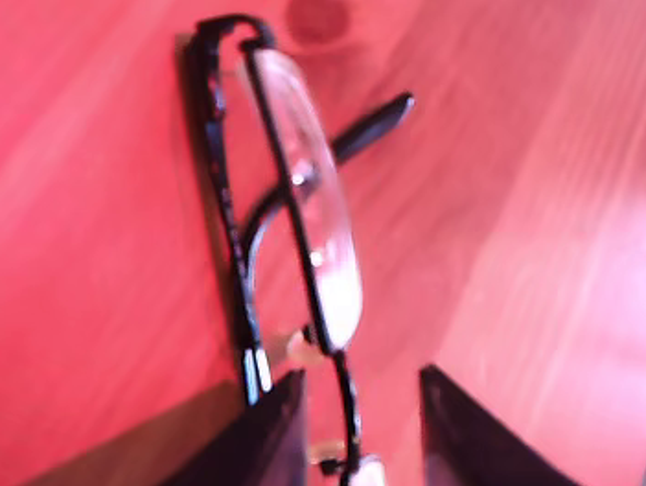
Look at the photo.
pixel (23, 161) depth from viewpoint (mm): 122
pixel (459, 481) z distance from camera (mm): 101
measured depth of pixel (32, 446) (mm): 122
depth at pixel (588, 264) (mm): 213
